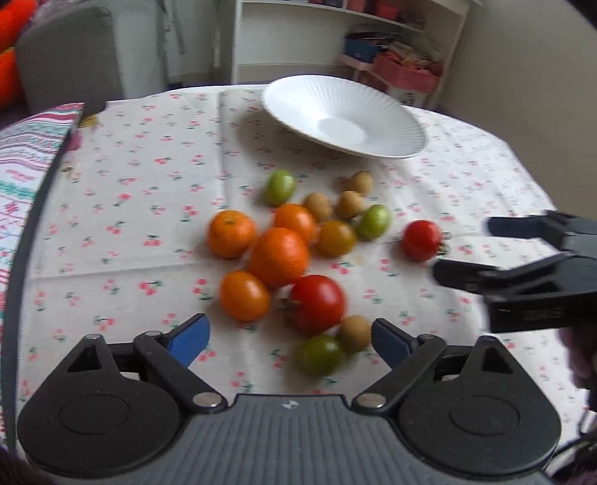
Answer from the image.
(1) Please compute the straight-line distance between the point at (122, 229) and the white ribbed plate at (343, 116).
Solution: about 314 mm
(2) Distance of the white ribbed plate at (343, 116) from the lens?
Solution: about 351 mm
(3) depth of the red tomato at (317, 304)
Solution: about 172 mm
(4) Seen from the camera, which is farther off, the point at (176, 41) or the brown fruit at (355, 338)?
Solution: the point at (176, 41)
(5) At what distance from the camera does the point at (147, 152) appear?
Solution: about 276 mm
(6) In this photo, does the point at (280, 164) lie less than 400 mm from the point the shot was taken from? Yes or no?
Solution: yes
(7) Distance from camera: which is greater, the point at (509, 255) or the point at (174, 284)?
Solution: the point at (509, 255)
